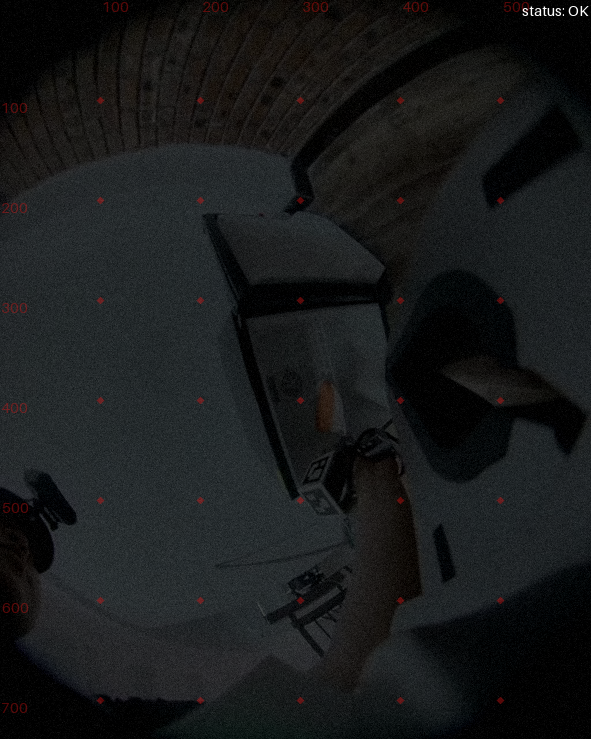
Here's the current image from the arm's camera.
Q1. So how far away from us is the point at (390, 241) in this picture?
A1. 42.7 centimeters, roughly.

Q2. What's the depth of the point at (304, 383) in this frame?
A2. Approximately 58.8 centimeters.

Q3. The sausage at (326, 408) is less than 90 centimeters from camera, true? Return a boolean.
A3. True

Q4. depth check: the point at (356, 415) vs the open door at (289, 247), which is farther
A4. It would be the point at (356, 415).

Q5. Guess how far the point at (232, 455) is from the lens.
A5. Somewhere near 63.8 centimeters.

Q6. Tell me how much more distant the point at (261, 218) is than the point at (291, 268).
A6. The point at (261, 218) is farther by 11.4 centimeters.

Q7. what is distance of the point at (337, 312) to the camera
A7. 41.6 centimeters.

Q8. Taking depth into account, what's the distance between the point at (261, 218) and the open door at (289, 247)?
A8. Straight line: 18.3 centimeters.

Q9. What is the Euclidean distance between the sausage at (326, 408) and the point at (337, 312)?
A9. They're about 25.7 centimeters apart.

